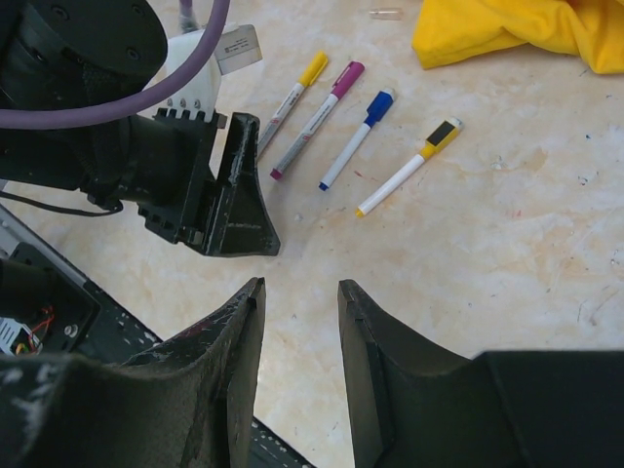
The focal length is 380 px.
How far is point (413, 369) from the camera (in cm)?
6.6
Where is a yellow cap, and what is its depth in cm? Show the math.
Position in the image: (315, 68)
Opposite edges: (303, 85), (325, 54)
Apparent size = √((325 - 303)² + (85 - 54)²) = 38 px
Actual size ≈ 3.9 cm
Distance from the camera = focal length · actual size / apparent size = 380 · 3.9 / 38 = 39.0 cm
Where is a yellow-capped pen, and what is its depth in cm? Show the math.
Position in the image: (447, 132)
Opposite edges: (361, 217), (459, 119)
Apparent size = √((459 - 361)² + (217 - 119)²) = 139 px
Actual size ≈ 11.2 cm
Distance from the camera = focal length · actual size / apparent size = 380 · 11.2 / 139 = 30.6 cm
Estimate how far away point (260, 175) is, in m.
0.387
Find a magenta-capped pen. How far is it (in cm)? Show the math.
Position in the image: (354, 70)
Opposite edges: (272, 175), (360, 62)
Apparent size = √((360 - 272)² + (175 - 62)²) = 143 px
Actual size ≈ 13.9 cm
Distance from the camera = focal length · actual size / apparent size = 380 · 13.9 / 143 = 36.9 cm
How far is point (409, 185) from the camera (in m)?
0.319
